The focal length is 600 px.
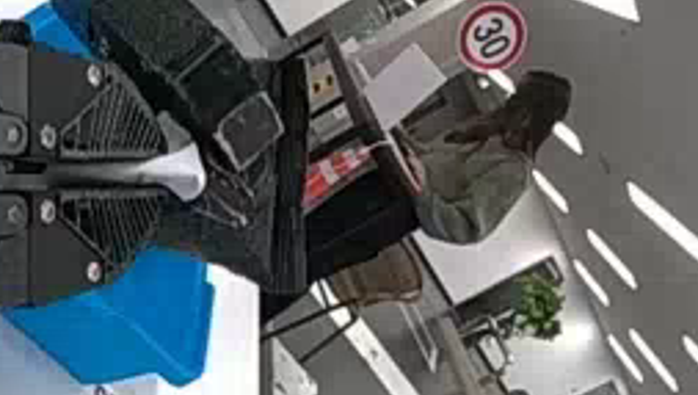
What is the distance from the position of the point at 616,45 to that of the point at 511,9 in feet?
3.109

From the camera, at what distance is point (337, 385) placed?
3.384 meters

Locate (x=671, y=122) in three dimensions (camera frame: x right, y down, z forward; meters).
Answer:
(2.220, -0.513, 4.062)

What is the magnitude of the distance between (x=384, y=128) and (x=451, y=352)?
18.521 ft

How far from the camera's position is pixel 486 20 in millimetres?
3833

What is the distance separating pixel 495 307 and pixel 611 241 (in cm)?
180.5

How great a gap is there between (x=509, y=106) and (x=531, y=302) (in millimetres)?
6190

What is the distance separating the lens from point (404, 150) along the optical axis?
6.730 ft

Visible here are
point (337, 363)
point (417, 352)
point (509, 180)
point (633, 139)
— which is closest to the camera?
point (509, 180)

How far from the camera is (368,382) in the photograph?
4.000 m

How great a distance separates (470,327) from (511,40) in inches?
183.42

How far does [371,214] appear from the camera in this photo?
198.9 cm

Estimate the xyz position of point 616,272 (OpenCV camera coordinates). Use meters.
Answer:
(3.020, 0.839, 6.753)

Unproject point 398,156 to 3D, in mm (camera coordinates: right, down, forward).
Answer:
(157, -132, 1888)

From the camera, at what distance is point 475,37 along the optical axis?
385.6 cm

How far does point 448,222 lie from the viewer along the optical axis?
193.7 cm

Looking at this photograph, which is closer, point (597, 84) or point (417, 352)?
point (597, 84)

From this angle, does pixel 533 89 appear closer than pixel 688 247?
Yes

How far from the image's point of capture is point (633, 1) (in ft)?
12.106

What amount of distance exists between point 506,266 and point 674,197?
136.74 inches

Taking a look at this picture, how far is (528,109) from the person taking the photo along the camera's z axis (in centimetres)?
196.6

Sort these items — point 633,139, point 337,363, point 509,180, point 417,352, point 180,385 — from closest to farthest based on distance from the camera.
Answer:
point 180,385 → point 509,180 → point 337,363 → point 633,139 → point 417,352
